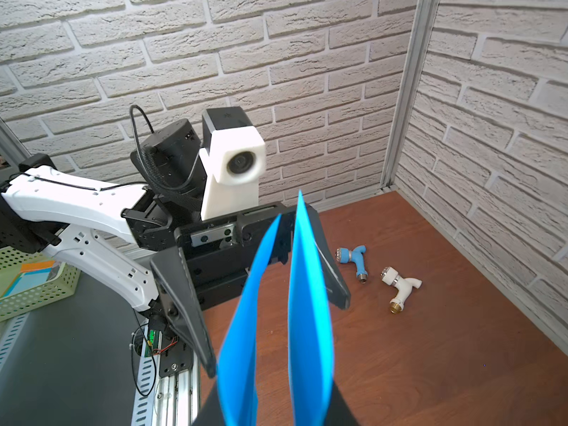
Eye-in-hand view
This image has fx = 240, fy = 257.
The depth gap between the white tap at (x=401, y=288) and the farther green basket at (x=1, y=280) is 138 mm.
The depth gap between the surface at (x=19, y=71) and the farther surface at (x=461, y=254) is 212 mm.
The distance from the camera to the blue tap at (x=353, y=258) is 653 mm.
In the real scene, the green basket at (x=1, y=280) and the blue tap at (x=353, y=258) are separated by 1076 mm, point to point.
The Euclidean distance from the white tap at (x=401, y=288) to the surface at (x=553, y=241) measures 286 mm.
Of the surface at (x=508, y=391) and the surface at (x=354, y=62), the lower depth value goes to the surface at (x=508, y=391).
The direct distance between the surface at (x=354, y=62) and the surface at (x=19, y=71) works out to 752 mm.
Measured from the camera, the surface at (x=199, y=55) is 529 mm away.
